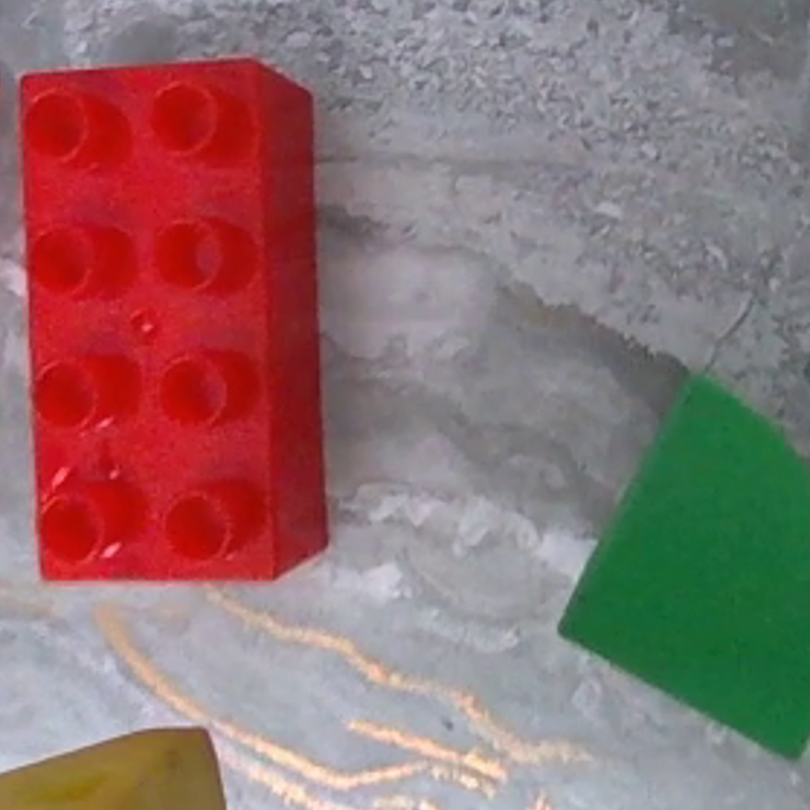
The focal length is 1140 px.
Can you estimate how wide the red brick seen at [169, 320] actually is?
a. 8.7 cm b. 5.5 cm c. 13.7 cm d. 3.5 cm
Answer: d.
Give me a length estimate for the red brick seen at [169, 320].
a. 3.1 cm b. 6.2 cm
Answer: b.
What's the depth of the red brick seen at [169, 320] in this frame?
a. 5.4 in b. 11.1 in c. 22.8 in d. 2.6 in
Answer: a.
